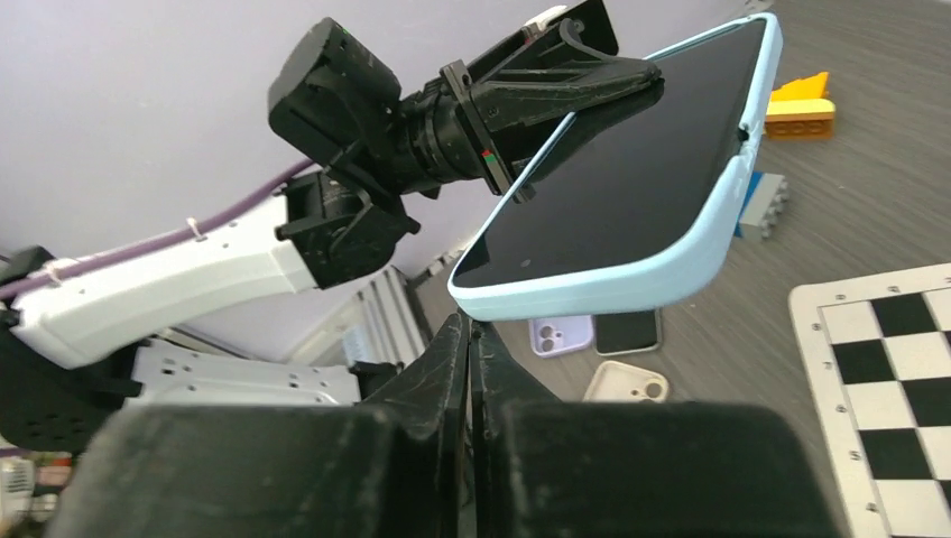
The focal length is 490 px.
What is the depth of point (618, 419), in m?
0.034
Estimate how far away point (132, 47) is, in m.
0.507
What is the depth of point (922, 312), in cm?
39.9
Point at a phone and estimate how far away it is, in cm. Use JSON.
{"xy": [625, 331], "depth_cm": 52.6}
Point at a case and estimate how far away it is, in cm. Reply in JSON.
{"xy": [645, 285], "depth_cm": 10.0}
